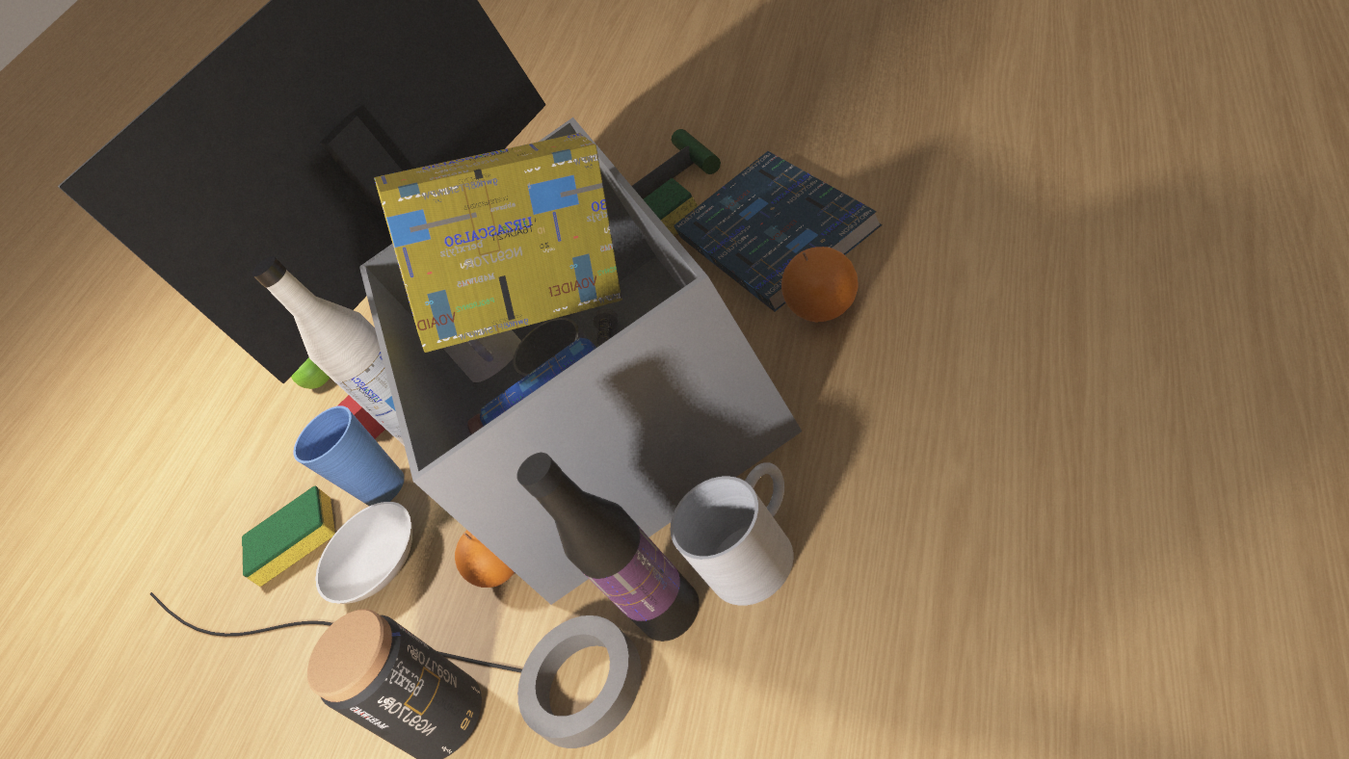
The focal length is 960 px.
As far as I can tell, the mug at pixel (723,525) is 0.887 m from the camera.
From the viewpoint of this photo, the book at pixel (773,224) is 1.141 m away.
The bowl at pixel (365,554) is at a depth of 1.122 m.
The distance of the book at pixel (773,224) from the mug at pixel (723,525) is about 0.412 m.
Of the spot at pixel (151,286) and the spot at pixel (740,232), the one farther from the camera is the spot at pixel (151,286).
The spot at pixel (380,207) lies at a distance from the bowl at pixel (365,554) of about 0.483 m.
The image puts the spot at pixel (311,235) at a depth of 1.279 m.
